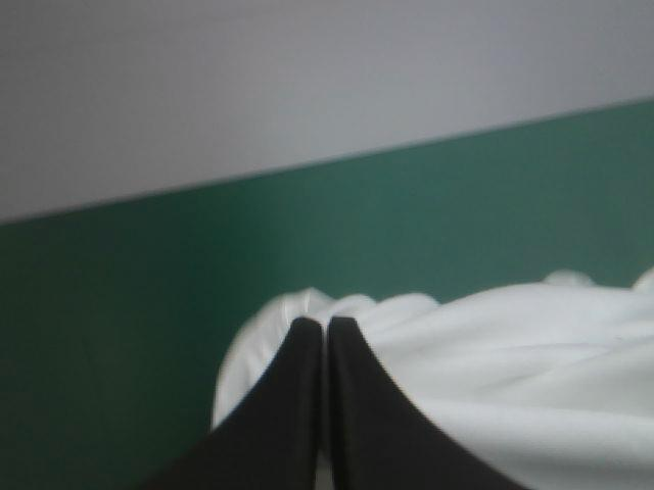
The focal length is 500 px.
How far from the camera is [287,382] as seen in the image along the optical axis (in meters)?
0.09

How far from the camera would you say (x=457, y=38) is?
634 mm

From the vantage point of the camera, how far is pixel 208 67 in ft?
2.07

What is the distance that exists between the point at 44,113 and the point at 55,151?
5.8 centimetres

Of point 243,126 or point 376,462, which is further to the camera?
point 243,126

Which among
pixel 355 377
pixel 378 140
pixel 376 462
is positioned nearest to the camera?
pixel 376 462

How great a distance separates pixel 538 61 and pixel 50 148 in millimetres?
588

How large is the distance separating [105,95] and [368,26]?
0.34 metres

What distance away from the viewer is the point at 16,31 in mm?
662

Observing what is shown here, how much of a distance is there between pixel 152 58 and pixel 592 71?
0.54m

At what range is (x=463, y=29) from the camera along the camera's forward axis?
638mm

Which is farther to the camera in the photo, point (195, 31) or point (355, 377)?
point (195, 31)

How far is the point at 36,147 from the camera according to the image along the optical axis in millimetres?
596

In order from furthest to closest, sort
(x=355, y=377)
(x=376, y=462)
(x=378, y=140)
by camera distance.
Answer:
(x=378, y=140), (x=355, y=377), (x=376, y=462)

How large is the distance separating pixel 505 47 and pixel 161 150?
0.43m

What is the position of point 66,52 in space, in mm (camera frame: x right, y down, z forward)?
(-325, -213, 649)

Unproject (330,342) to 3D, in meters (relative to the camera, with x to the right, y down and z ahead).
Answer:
(0.002, 0.025, 0.102)

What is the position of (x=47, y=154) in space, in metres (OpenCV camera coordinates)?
(-0.319, -0.076, 0.592)

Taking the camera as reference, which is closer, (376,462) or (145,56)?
(376,462)

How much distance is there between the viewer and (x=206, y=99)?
2.024 ft

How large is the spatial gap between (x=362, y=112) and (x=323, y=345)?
20.73 inches

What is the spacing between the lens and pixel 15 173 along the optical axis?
582 millimetres

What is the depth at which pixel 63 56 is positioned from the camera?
0.65 metres
